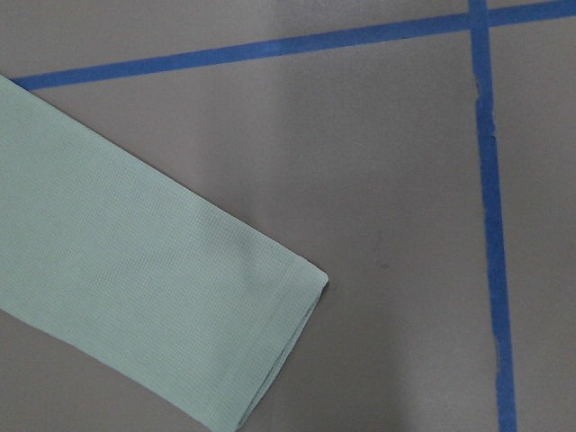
Taking 18 inches as the threshold, is pixel x=367, y=112 beyond it from the camera? (yes/no)
=> no
How far away from the viewer does pixel x=252, y=162 sit?
=> Looks like 10.3 inches.
What's the camera's distance to pixel x=210, y=302?
=> Roughly 10.6 inches from the viewpoint.
What's the depth to pixel x=46, y=332?
=> 11.4 inches or so.
From this vantage point, how far off is pixel x=348, y=199?
=> 10.0 inches.
Could you tell me how far apart pixel x=134, y=413 and pixel x=252, y=162 really are?
=> I'd say 7.3 inches.
